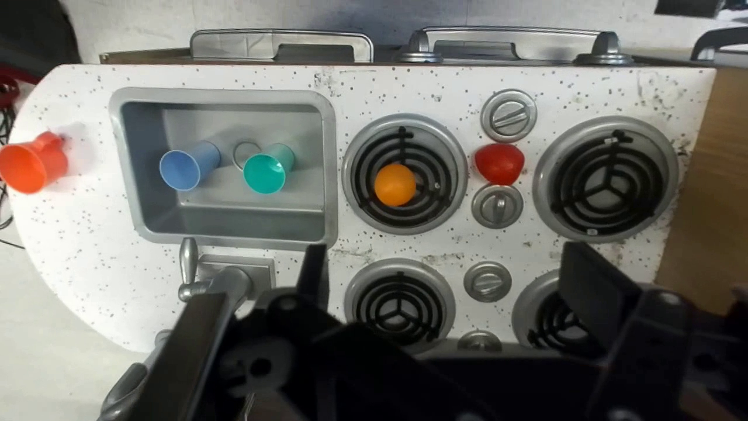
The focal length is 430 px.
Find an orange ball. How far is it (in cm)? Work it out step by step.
Location: (395, 185)
Opposite edges: (379, 170), (410, 200)
Apparent span = √((410 − 379)² + (200 − 170)²) = 43 px
Physical span ≈ 4.4 cm
Depth = focal length × physical span / apparent span = 430 × 4.4 / 43 = 44.0 cm
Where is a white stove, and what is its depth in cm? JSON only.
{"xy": [433, 245], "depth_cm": 50.1}
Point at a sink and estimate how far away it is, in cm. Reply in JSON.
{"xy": [329, 169], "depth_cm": 48.3}
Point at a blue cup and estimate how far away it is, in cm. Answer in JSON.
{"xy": [189, 166], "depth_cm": 50.5}
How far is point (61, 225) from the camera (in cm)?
54.7
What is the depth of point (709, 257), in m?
0.394
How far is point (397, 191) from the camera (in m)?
0.434
